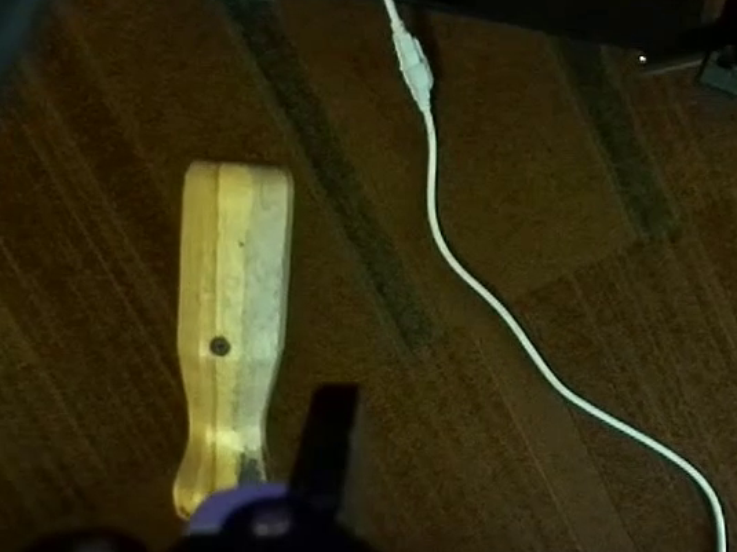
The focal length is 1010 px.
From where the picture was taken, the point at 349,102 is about 118 cm away.
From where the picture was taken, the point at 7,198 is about 118 cm away.
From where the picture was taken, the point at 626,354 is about 125 cm away.
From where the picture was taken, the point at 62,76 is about 117 cm away.
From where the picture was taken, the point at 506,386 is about 124 cm away.
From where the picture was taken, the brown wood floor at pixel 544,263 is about 122 cm away.
